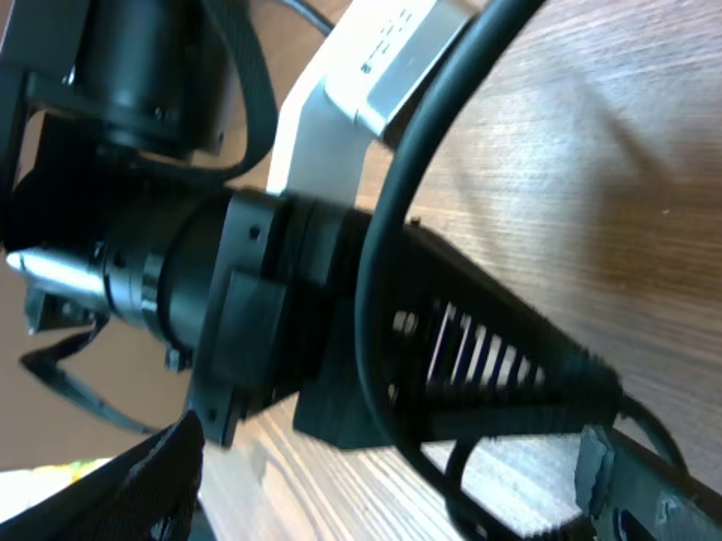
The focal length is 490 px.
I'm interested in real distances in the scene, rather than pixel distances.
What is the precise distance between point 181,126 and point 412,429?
0.127m

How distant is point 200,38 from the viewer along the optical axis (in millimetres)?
170

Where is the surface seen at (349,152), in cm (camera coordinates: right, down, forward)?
(-0.3, -3.6, 14.7)

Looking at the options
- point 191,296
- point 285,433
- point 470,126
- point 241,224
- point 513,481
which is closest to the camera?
point 241,224

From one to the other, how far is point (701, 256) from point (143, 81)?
7.91 inches

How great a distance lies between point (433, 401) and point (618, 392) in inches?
1.98

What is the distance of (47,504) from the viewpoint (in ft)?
0.214

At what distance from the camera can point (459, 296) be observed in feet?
0.428

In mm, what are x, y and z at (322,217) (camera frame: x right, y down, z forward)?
(-9, -12, 115)

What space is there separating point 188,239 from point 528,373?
0.108 meters

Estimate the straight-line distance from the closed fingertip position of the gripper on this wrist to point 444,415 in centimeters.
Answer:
4.3

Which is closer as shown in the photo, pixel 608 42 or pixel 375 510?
pixel 608 42

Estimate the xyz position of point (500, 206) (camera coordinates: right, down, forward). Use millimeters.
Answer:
(72, -33, 248)

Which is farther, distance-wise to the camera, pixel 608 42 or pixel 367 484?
pixel 367 484

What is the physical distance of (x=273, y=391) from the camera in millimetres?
126

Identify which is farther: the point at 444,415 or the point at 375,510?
the point at 375,510

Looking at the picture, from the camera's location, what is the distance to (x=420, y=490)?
0.289 meters

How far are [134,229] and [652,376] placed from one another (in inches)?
7.48

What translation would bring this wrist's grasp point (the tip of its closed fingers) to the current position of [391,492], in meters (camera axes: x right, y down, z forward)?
(0.013, 0.108, 0.218)

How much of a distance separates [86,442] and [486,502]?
68.1cm

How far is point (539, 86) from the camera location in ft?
0.759

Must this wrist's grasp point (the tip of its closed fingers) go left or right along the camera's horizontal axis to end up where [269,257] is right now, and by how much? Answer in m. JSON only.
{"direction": "left", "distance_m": 0.028}

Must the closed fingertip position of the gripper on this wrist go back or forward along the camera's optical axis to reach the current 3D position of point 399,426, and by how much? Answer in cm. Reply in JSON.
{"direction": "forward", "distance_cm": 3.6}

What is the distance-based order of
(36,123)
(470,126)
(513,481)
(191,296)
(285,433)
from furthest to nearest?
(285,433), (470,126), (513,481), (36,123), (191,296)

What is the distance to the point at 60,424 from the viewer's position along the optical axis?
711mm

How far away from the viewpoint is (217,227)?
15.4 centimetres

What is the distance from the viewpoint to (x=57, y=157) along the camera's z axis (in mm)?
181
